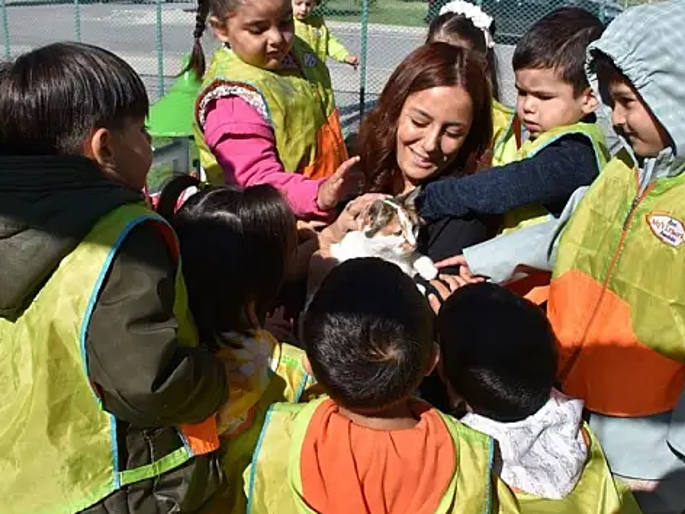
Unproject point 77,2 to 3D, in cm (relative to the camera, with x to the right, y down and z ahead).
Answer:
(-315, -302, 995)

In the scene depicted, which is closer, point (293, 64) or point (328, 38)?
point (293, 64)

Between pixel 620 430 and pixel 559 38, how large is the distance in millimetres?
1160

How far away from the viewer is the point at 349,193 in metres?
2.66

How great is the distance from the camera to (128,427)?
1705 mm

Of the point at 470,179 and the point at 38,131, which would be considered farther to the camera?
the point at 470,179

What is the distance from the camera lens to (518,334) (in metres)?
1.97

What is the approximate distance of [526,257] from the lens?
2.40m

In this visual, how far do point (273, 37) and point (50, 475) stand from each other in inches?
62.8

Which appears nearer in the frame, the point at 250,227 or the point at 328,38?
the point at 250,227

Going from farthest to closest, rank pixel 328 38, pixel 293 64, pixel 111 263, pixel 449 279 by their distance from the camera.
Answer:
pixel 328 38 > pixel 293 64 > pixel 449 279 > pixel 111 263

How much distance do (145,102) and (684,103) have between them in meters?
1.24

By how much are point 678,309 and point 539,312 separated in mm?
325

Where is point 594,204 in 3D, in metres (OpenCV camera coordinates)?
(0.67, -0.14, 2.22)

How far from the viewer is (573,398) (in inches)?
84.8

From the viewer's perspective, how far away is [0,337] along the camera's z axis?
1711 millimetres

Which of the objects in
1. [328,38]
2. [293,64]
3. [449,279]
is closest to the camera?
[449,279]

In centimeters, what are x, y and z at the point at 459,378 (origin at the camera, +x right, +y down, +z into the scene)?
(28, 29, 202)

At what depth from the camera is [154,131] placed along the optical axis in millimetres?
4173

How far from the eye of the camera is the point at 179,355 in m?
1.61

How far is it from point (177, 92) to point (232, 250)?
2469mm

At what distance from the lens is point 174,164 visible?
14.8 feet

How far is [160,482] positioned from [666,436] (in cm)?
129
